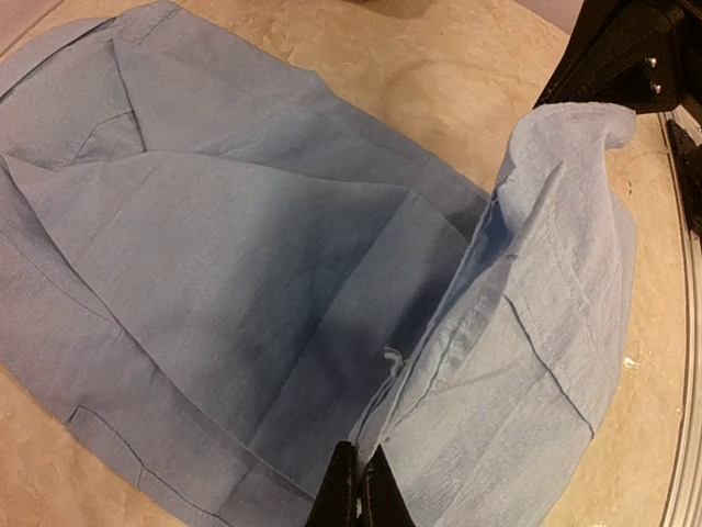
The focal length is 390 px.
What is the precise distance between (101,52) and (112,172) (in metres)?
0.14

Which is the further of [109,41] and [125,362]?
[109,41]

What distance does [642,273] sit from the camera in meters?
0.28

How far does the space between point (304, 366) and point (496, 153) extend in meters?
0.22

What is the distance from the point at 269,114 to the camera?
0.781 feet

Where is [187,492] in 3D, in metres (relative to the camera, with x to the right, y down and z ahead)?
(-0.082, 0.114, 0.159)

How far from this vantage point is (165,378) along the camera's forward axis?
0.539ft

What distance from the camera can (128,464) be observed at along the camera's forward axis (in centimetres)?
15.6

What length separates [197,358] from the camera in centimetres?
16.5

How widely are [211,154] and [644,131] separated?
49.9 centimetres

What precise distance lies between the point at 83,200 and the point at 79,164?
0.03 metres

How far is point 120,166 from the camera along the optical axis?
0.19 m

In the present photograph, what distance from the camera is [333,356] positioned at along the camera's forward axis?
0.607 feet

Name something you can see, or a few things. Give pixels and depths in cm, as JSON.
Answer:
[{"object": "blue cloth", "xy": [219, 254], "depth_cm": 18.0}]

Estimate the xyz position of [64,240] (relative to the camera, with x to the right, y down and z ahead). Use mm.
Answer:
(-154, -13, 168)

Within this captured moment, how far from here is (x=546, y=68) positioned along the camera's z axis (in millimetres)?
358

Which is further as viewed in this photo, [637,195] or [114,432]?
[637,195]

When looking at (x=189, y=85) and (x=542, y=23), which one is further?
(x=542, y=23)
